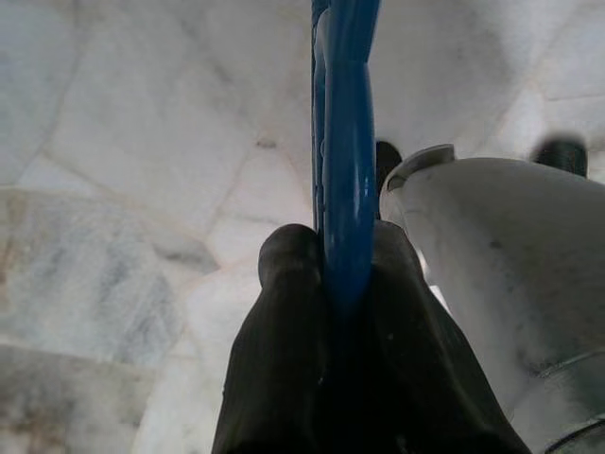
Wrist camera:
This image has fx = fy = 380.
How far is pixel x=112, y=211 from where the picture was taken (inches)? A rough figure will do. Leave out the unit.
26
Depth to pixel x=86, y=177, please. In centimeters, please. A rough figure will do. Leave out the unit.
65
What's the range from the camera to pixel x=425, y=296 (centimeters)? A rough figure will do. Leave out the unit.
6
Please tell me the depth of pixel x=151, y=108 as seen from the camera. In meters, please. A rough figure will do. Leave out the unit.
0.61
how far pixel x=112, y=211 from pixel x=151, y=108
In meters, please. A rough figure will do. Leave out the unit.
0.19
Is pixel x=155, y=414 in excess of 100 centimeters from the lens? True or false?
false
